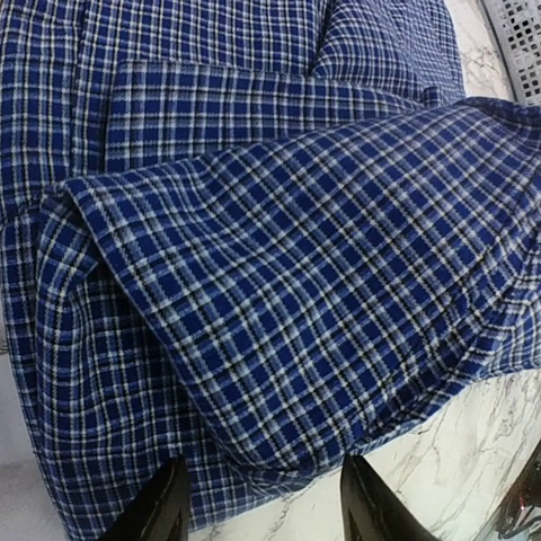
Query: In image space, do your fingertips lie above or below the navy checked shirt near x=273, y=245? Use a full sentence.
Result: The fingertips appear below the navy checked shirt near x=273, y=245 in the camera image.
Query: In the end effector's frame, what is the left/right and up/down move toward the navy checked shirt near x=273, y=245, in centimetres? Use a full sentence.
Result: The in-plane displacement from the gripper axis to the navy checked shirt near x=273, y=245 amounts to 0.2 cm right and 5.6 cm up.
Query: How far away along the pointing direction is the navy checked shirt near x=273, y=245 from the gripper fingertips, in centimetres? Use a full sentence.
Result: The along-axis distance from the fingertips to the navy checked shirt near x=273, y=245 works out to 2.4 cm.
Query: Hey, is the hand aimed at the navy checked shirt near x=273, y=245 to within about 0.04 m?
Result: No.
